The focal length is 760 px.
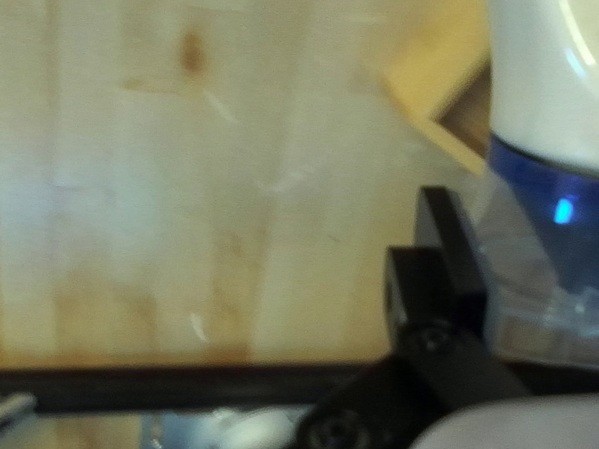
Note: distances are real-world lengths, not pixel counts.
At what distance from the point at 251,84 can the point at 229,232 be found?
0.283 ft

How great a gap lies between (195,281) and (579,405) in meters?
0.358

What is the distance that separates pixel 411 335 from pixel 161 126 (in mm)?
281

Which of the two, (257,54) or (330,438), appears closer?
(330,438)

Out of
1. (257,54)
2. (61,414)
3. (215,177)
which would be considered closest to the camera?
(257,54)

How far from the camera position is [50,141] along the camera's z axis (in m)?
0.366

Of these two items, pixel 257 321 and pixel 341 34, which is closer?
pixel 341 34

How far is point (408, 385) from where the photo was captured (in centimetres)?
10.7

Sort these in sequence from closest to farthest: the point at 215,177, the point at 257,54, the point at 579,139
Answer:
the point at 579,139, the point at 257,54, the point at 215,177

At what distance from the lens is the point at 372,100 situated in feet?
1.263

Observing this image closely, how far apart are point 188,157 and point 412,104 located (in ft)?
0.384

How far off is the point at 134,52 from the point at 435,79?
13.8 centimetres

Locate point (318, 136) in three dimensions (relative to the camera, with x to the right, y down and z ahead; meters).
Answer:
(0.010, -0.046, 0.390)

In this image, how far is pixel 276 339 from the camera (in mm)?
459

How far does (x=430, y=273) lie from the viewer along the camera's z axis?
0.133 meters

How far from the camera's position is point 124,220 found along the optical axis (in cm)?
39.6

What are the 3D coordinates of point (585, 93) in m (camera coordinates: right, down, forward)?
(0.045, -0.021, 0.118)

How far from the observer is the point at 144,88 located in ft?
1.180

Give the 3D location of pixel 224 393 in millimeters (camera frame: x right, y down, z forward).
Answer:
(-45, 102, 455)

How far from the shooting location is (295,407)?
0.477m

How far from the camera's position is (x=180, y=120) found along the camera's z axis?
1.220 ft

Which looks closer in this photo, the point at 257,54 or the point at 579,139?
the point at 579,139

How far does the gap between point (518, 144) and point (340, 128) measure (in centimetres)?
26.3
